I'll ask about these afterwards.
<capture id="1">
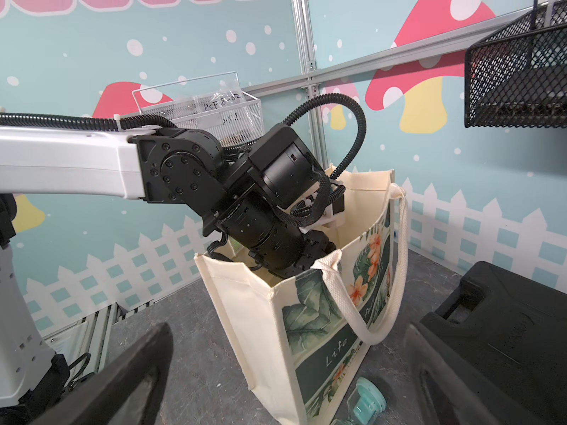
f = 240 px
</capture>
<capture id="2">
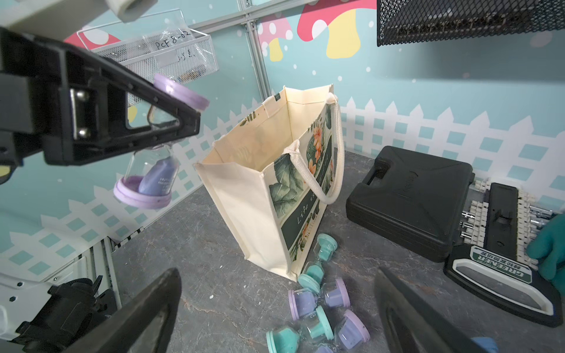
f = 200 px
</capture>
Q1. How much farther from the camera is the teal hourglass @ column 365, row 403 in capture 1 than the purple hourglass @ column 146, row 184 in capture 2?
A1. 0.167 meters

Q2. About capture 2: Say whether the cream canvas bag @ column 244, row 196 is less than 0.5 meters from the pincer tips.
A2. yes

